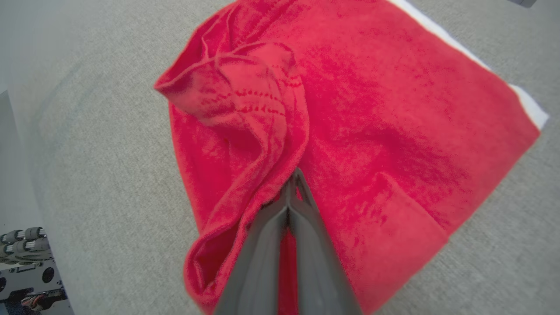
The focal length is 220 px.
Report the depth value at pixel (424, 303). 0.102 meters
Report the depth value at pixel (113, 277). 0.135 meters
Report the depth value at pixel (340, 137). 0.111 meters
Report the depth value at pixel (453, 71). 0.099 meters
Report the depth value at pixel (289, 77). 0.109 meters
Report the depth value at pixel (123, 296). 0.129 meters
